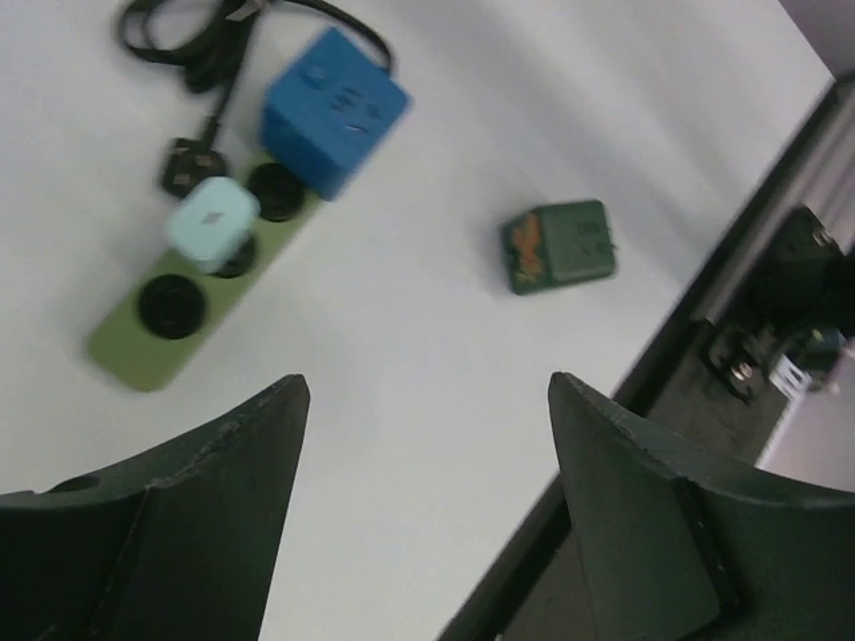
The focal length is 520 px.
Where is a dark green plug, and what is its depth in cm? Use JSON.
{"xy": [559, 245], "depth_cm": 34.7}
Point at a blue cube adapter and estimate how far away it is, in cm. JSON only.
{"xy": [333, 114], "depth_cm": 27.0}
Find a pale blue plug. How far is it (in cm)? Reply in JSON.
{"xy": [213, 219], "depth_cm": 26.3}
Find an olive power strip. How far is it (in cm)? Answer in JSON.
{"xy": [127, 358], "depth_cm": 28.2}
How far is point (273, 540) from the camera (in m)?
0.120
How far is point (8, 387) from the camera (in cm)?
28.6
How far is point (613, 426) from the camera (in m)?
0.101
